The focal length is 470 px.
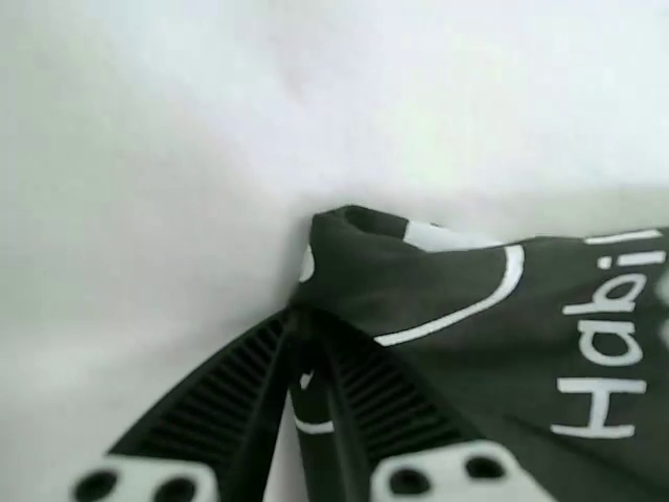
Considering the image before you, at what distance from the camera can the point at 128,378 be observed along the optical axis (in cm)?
12.8

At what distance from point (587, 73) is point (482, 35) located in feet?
0.102

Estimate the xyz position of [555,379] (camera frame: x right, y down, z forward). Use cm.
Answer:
(6.4, 3.7, 13.8)

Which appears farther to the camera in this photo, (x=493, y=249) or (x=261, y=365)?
(x=493, y=249)

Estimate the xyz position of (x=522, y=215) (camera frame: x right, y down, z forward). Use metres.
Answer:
(0.052, -0.010, 0.132)

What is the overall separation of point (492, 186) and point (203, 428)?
0.309 feet

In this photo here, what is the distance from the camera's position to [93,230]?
0.393 feet

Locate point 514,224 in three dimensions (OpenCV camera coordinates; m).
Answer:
(0.050, -0.007, 0.132)

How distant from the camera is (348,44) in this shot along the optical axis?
0.389 feet

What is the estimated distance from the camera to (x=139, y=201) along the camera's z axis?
0.393ft

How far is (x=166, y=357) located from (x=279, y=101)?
74 mm

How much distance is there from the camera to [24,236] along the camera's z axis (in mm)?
118

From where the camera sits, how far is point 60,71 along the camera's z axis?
0.112m

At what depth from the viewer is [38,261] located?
0.392ft

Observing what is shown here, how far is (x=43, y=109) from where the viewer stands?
113 millimetres

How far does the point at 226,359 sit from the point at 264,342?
0.011 meters

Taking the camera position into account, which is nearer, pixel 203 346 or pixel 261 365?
pixel 261 365

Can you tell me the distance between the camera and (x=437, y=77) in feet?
0.401

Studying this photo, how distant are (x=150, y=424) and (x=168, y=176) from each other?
60mm
